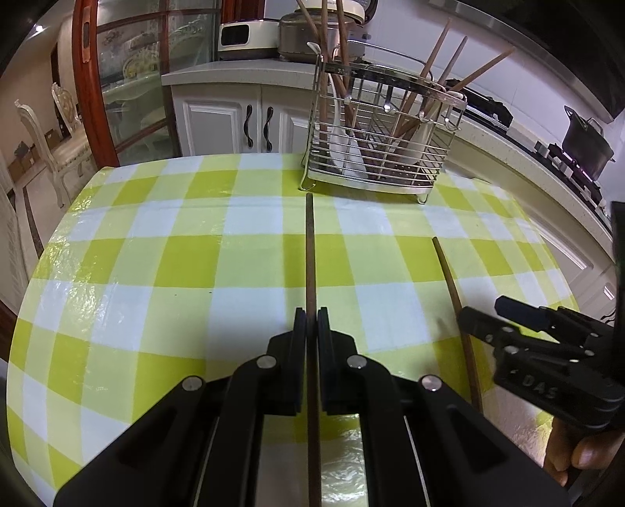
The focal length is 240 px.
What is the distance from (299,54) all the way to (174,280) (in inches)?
27.78

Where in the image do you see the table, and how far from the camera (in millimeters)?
[157,254], 190 millimeters

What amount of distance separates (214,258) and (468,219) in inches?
12.41

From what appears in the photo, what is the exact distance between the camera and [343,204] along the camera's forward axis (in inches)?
10.18

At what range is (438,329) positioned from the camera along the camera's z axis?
173 mm

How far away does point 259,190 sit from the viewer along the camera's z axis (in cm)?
25.9

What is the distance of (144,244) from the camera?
0.638 feet

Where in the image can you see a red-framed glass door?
[117, 77]

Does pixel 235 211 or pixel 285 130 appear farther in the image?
pixel 285 130

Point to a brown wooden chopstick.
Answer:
(311,254)

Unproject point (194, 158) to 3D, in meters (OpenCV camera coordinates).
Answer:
(-0.168, -0.141, 0.295)

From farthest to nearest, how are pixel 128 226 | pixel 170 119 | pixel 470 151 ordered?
pixel 170 119, pixel 470 151, pixel 128 226

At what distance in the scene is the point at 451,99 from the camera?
0.160 meters

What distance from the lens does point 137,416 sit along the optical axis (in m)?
0.103

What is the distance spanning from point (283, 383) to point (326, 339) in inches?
1.11

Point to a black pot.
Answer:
[586,141]

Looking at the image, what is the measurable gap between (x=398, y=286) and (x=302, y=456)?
153 millimetres

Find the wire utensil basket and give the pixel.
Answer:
(381,128)

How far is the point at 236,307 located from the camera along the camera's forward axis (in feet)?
0.555

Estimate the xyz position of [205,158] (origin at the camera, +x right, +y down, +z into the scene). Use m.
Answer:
(-0.150, -0.138, 0.296)

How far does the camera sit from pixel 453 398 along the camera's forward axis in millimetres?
57

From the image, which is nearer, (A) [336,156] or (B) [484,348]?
(B) [484,348]
